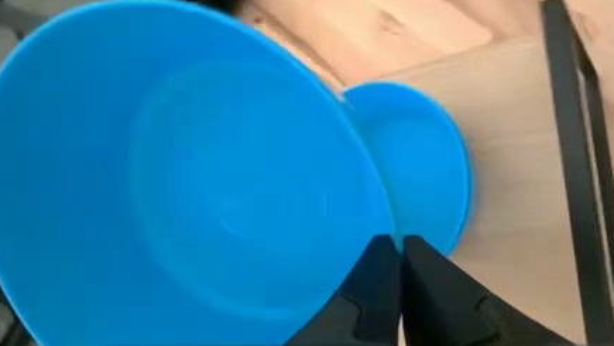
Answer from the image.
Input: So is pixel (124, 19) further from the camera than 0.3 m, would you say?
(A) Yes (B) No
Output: (B) No
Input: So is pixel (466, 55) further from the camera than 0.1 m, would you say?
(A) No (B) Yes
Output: (B) Yes
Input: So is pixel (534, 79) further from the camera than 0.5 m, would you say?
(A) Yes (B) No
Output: (B) No
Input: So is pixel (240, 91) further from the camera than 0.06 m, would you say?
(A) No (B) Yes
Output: (B) Yes
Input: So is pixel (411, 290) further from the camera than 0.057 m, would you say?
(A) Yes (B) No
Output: (A) Yes
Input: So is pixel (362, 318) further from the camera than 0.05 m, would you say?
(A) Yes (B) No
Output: (A) Yes
